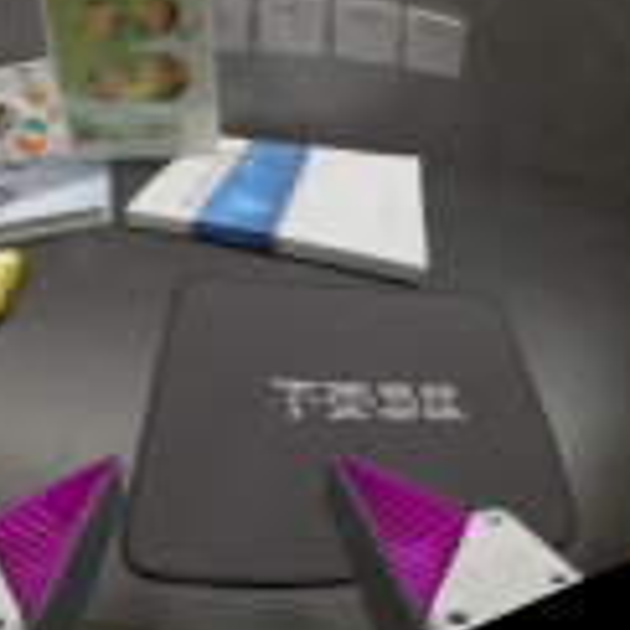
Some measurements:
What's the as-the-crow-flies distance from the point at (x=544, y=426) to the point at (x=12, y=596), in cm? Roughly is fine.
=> 35 cm
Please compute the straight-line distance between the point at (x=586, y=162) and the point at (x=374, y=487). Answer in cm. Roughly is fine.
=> 81 cm
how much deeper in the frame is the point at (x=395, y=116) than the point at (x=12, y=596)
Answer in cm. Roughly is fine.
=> 56 cm
